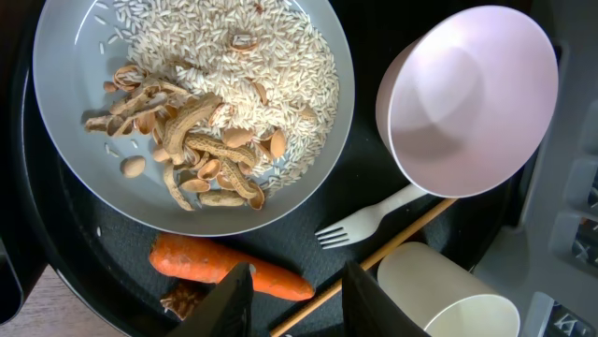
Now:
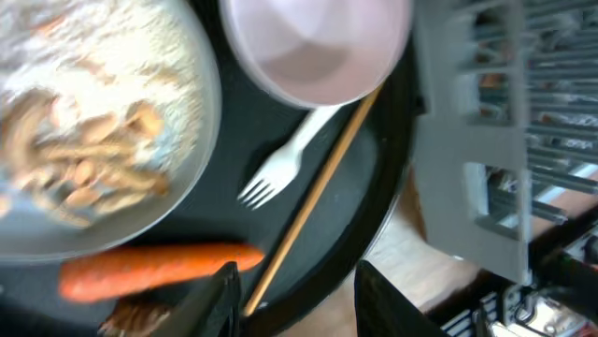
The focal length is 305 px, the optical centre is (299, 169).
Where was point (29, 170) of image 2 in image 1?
[176, 151]
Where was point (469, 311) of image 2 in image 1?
out of view
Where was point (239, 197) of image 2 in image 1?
[316, 233]
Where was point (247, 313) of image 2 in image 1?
[270, 336]
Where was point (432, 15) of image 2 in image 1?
[559, 147]
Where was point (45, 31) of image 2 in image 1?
[241, 51]
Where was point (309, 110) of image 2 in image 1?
[410, 183]
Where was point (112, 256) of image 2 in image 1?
[198, 246]
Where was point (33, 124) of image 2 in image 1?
[199, 118]
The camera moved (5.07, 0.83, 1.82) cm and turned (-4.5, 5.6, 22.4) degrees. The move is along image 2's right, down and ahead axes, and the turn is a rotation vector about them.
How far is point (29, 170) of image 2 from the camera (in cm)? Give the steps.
In image 1: (176, 151)
Lens distortion: small
With the camera's turn undone = (176, 151) rotated by (4.5, -5.6, -22.4) degrees = (138, 183)
Shift in x = 138 - 29 = 109 px
Pixels from centre = 138 - 299 = -161 px
Depth = (focal length * move right - pixels from centre * move ahead) / shift = (305 * 5.07 - (-161) * 1.82) / 109 = (1546.35 - (-293.02)) / 109 = 1839.37 / 109 = 16.9 cm
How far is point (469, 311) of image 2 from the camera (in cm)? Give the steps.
In image 1: out of view, so can't triangulate
Depth ~ 39.7 cm
